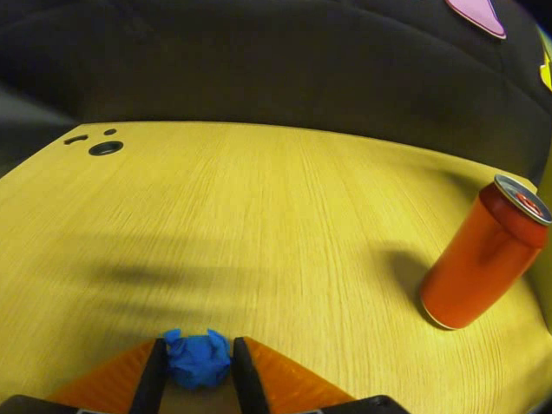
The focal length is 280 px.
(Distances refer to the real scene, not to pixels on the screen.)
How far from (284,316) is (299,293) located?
0.073 ft

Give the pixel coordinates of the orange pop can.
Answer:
(483, 256)

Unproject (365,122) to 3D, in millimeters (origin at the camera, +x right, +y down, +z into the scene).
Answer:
(154, -155, 429)

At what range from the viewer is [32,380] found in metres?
0.082

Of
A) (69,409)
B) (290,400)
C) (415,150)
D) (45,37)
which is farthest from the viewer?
(415,150)

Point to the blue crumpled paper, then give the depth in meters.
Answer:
(197, 361), 0.113 meters

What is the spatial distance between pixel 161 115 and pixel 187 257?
33.9 cm

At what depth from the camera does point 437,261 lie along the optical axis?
18.2 cm

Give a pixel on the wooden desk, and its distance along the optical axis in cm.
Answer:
[202, 235], 21.3 cm

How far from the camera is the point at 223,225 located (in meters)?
0.227

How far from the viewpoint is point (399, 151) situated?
1.430 ft

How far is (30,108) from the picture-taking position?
13.55 inches

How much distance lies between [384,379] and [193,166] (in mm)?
296

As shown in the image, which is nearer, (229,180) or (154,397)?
(154,397)

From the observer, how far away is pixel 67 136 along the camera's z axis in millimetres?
389

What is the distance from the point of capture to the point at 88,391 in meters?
0.061

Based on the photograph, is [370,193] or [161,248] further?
[370,193]

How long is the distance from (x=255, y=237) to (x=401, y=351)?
0.481 ft

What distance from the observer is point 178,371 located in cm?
10.8

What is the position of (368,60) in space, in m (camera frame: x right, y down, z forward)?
(0.150, -0.239, 0.340)
